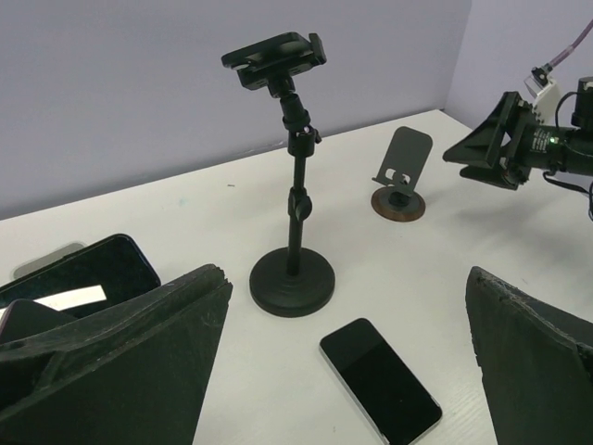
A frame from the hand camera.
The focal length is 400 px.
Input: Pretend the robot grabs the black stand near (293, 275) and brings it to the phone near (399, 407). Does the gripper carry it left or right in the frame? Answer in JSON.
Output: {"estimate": "right"}
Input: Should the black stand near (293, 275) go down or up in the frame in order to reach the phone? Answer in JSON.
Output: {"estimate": "down"}
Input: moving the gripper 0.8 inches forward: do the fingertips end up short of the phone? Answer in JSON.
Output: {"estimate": true}
